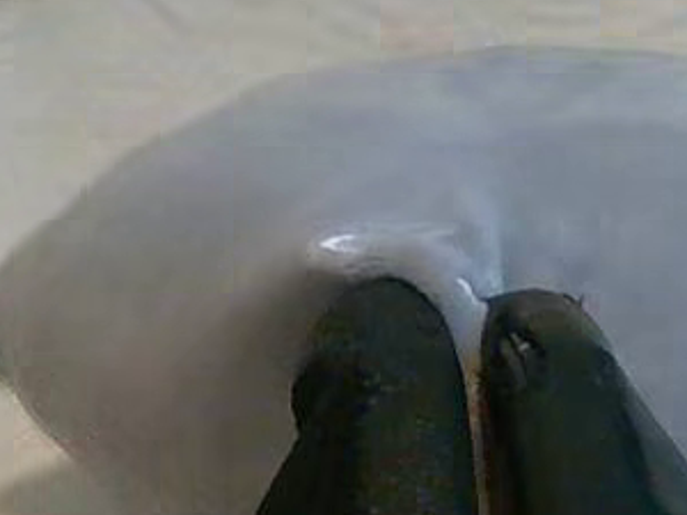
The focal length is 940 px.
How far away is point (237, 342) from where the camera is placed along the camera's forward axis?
0.107 metres

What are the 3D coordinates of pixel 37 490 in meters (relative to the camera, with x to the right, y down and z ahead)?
(-0.126, 0.096, 0.391)

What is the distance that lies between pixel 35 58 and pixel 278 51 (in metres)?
0.221

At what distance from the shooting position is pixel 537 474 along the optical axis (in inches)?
2.61

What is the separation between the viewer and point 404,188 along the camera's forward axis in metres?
0.112

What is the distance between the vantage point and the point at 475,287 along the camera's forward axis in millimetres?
91

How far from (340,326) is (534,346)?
0.056 feet

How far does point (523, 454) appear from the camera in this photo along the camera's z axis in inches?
2.70

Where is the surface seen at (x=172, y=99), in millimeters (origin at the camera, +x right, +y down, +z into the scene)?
(-133, -122, 737)

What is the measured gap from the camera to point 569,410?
70mm

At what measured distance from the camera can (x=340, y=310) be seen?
0.286ft

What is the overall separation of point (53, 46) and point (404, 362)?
84.9cm

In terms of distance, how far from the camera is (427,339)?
8.0 cm

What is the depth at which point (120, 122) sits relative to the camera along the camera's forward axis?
708mm

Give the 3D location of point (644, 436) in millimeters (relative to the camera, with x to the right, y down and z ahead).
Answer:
(22, 13, 69)
